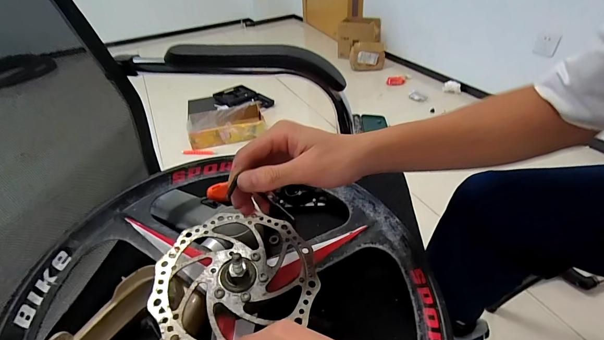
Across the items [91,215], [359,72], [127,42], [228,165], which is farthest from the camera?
[127,42]

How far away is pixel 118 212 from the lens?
1.249 ft

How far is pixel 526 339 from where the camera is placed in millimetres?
776

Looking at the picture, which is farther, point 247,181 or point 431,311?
point 431,311

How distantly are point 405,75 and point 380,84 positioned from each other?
198 mm

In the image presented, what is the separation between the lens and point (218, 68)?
0.47 meters

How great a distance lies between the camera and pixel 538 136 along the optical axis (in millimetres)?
302

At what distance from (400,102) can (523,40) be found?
1.911 ft

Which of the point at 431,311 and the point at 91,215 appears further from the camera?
the point at 91,215

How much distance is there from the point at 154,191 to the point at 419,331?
0.35m

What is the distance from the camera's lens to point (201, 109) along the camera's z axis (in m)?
1.87

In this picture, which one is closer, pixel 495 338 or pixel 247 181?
pixel 247 181

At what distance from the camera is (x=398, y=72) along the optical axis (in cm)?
194.5

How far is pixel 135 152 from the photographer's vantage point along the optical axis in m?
0.55

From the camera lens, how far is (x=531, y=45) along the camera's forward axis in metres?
1.32

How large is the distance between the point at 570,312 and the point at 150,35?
2.89m

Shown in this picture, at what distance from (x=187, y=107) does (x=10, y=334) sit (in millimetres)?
1685

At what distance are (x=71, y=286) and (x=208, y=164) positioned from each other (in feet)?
0.74

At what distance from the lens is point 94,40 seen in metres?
0.44

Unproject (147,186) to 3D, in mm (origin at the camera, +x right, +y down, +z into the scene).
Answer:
(-207, 22, 412)

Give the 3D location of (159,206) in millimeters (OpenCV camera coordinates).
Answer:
(-216, 55, 470)

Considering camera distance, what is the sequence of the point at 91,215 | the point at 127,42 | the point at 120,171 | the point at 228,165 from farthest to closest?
the point at 127,42 > the point at 120,171 > the point at 228,165 > the point at 91,215

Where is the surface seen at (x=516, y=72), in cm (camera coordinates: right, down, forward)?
(102.1, -46.3, 144.8)
